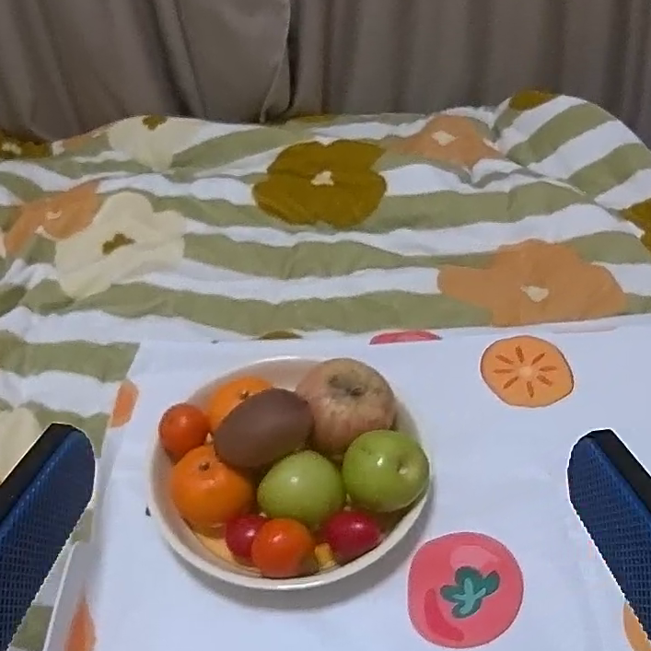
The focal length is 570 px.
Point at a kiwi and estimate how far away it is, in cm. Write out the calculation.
Position in the image: (268, 426)
Edges: (215, 453), (309, 405)
Span in the image = sqrt((309 - 215)^2 + (453 - 405)^2) = 106 px
Physical span: about 6.8 cm
Distance = focal length * physical span / span in the image = 570 * 6.8 / 106 = 36.6 cm
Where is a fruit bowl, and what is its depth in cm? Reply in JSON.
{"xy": [206, 551], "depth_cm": 33.5}
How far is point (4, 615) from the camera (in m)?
0.07
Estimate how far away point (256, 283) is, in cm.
90.4
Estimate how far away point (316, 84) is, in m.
1.34
